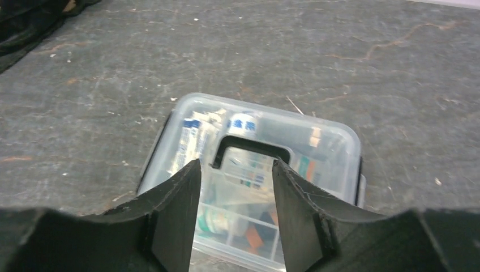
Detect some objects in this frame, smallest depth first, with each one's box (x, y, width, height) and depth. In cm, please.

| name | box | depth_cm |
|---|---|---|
| white plastic bottle | [196, 205, 53, 31] | 24.8 |
| white plastic bottle | [224, 112, 49, 91] | 25.7 |
| clear plastic box | [139, 94, 226, 177] | 26.8 |

